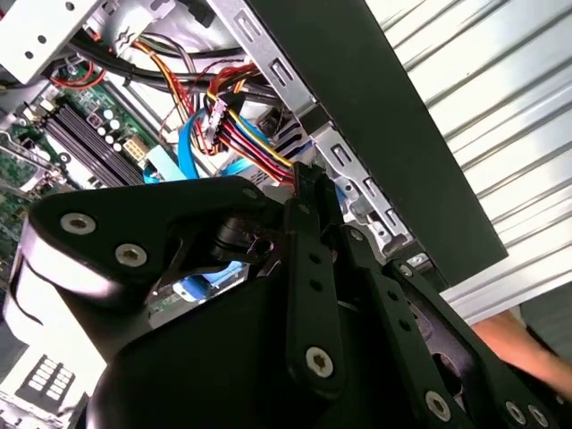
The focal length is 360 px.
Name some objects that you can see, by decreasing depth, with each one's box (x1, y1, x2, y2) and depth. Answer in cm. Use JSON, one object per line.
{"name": "blue flat cable", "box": [143, 167, 159, 184], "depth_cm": 29.7}
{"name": "multicolored wire bundle", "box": [133, 41, 206, 147], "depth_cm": 25.1}
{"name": "blue flat cable", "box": [203, 261, 243, 287], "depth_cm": 22.5}
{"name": "blue flat cable", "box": [181, 276, 208, 300], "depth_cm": 22.4}
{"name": "blue flat cable", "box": [178, 109, 206, 180], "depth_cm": 15.2}

